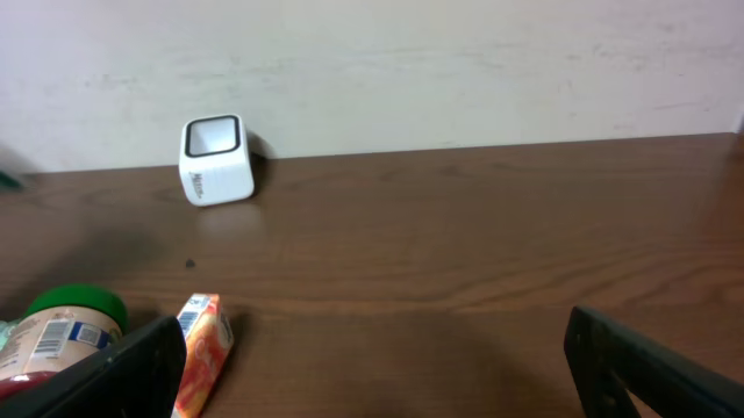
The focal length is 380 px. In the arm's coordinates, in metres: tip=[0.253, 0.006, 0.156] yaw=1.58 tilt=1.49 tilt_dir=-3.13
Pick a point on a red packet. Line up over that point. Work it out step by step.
Red packet: at (205, 325)
Where the gripper would land: below the image
Offset right in the image ≈ -0.120 m
Offset up in the image ≈ 0.116 m
Image right, in the arm's axes = (cos(yaw), sin(yaw)) = (cos(1.58), sin(1.58)) = (-0.009, 1.000)
Image up, in the arm's axes = (-sin(yaw), cos(yaw)) = (-1.000, -0.009)
Move = offset right × image right + offset up × image up = -0.120 × (-0.009, 1.000) + 0.116 × (-1.000, -0.009) = (-0.115, -0.121) m
New position = tip + move = (0.253, 0.006) + (-0.115, -0.121) = (0.138, -0.115) m
Length of the move = √((-0.115)² + (-0.121)²) = 0.167 m
Lined up already (within 0.02 m)? 0.167 ≥ 0.02, so no
